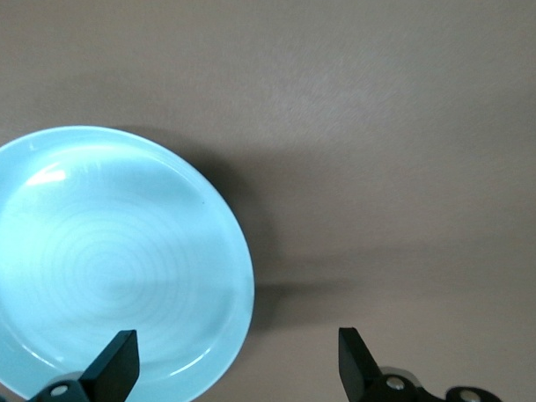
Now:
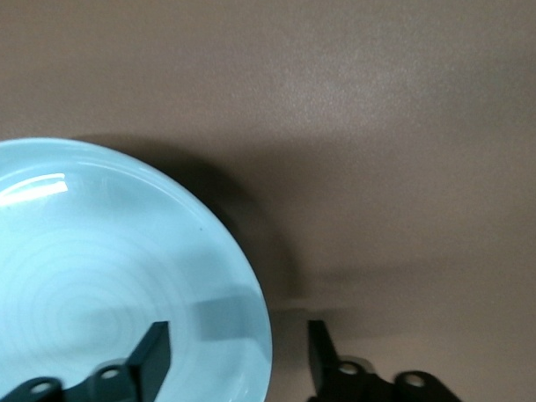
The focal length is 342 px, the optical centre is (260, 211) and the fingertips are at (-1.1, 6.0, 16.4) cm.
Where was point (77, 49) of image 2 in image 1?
[115, 60]
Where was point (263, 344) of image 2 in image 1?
[246, 314]
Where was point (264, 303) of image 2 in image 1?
[253, 280]
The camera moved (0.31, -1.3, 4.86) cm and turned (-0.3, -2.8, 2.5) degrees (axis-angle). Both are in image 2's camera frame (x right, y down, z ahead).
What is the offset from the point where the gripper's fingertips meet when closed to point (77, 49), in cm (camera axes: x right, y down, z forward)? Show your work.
In image 1: (115, 60)
Lens distortion: small
Without the rotation = (115, 60) rotated by (0.3, 2.8, -2.5) degrees = (128, 67)
Shift in x = 128 - 77 = 51 px
Pixels from centre = 128 - 260 = -132 px
Depth = (focal length * move right - pixels from centre * move ahead) / shift = (342 * 0.31 - (-132) * 4.86) / 51 = (106.02 - (-641.52)) / 51 = 747.54 / 51 = 14.7 cm
Right of the camera: about -8.0 cm
Down from the camera: about -7.1 cm
From the fingertips = (right, down, depth) - fingertips = (-8.0, -7.1, 14.7) - (-1.1, 6.0, 16.4) = (-6.9, -13.1, -1.7) cm
Would closing now pinch that exact spot? no
